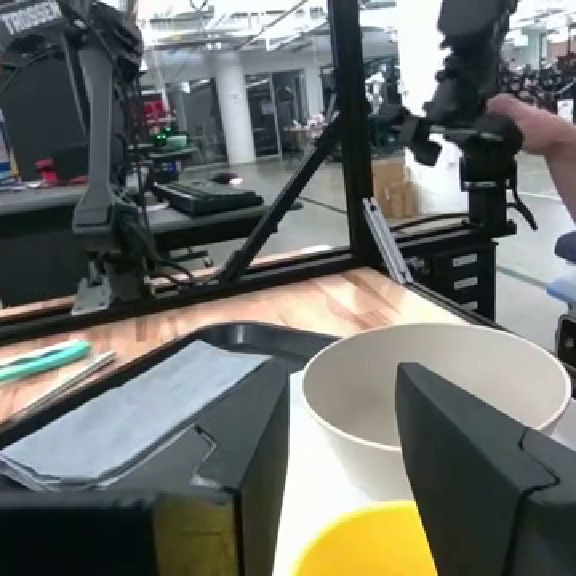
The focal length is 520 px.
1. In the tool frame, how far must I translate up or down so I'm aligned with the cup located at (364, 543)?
4.3 inches down
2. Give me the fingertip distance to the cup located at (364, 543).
5.0 inches
